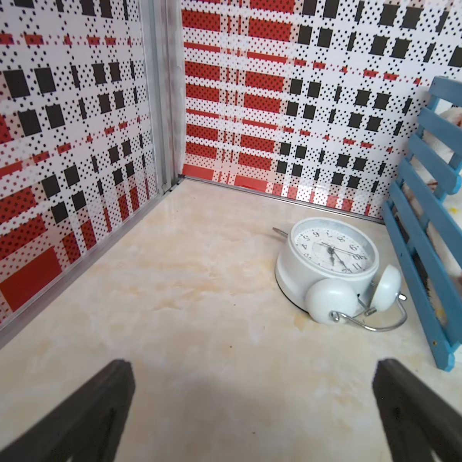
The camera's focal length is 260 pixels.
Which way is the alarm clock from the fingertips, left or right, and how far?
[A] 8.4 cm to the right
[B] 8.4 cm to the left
[A] 8.4 cm to the right
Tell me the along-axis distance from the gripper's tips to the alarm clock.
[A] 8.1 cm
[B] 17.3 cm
[B] 17.3 cm
